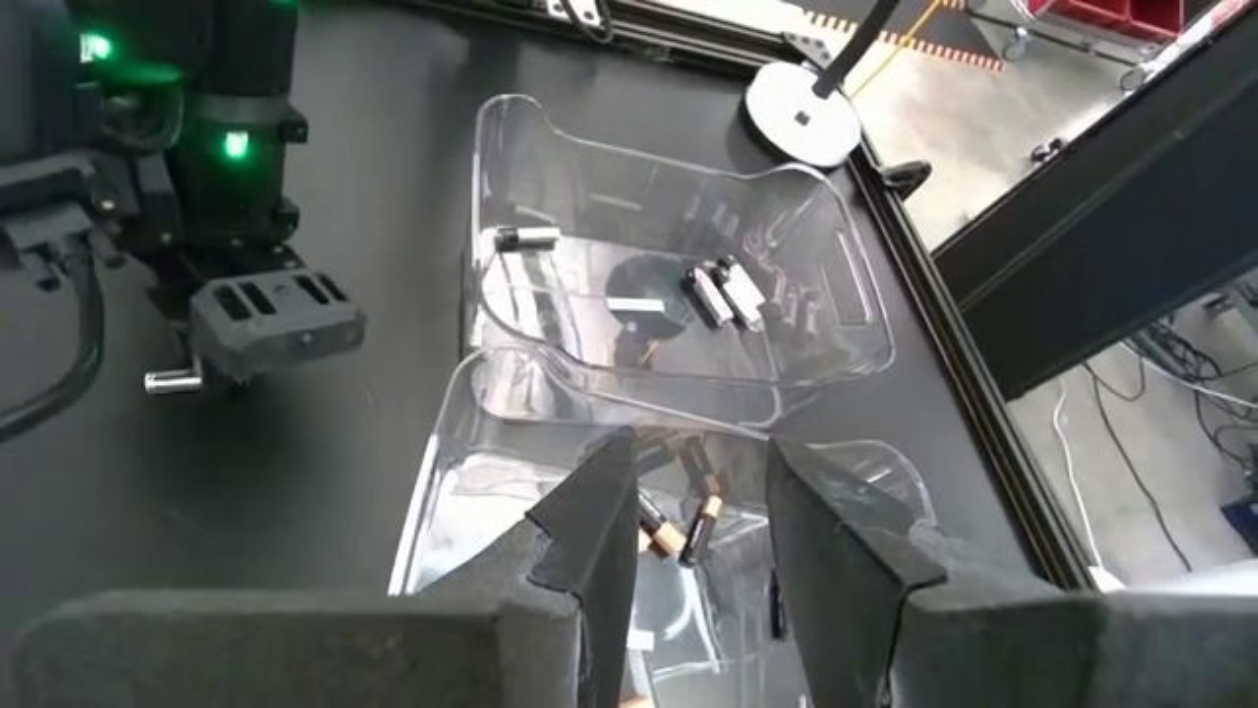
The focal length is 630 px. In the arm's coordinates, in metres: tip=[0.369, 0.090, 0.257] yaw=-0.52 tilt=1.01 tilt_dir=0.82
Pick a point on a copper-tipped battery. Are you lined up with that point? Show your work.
Copper-tipped battery: pixel (710, 510)
Going straight down, the gripper lands at: (482, 676)
Gap right in the picture ~ 0.119 m
Gap up in the picture ~ 0.094 m
Picture right, in the arm's axes = (cos(yaw), sin(yaw)) = (cos(-0.52), sin(-0.52)) = (0.868, -0.497)
Picture up, in the arm's axes = (-sin(yaw), cos(yaw)) = (0.497, 0.868)
Move = gap right * picture right + gap up * picture up = 0.119 * (0.868, -0.497) + 0.094 * (0.497, 0.868) = (0.150, 0.022) m
Goal = tip + move = (0.369, 0.090) + (0.150, 0.022) = (0.519, 0.112) m
Length of the move = sqrt(0.150**2 + 0.022**2) = 0.152 m
Lined up (within 0.02 m)? 0.152 >= 0.02, so no
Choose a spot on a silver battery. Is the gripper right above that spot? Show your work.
Silver battery: pixel (704, 288)
Going straight down, the gripper lands at: (482, 676)
Gap right in the picture ~ 0.123 m
Gap up in the picture ~ 0.269 m
Picture right, in the arm's axes = (cos(yaw), sin(yaw)) = (cos(-0.52), sin(-0.52)) = (0.868, -0.497)
Picture up, in the arm's axes = (-sin(yaw), cos(yaw)) = (0.497, 0.868)
Move = gap right * picture right + gap up * picture up = 0.123 * (0.868, -0.497) + 0.269 * (0.497, 0.868) = (0.240, 0.172) m
Goal = tip + move = (0.369, 0.090) + (0.240, 0.172) = (0.609, 0.262) m
Length of the move = sqrt(0.240**2 + 0.172**2) = 0.295 m
Lined up (within 0.02 m)? 0.295 >= 0.02, so no
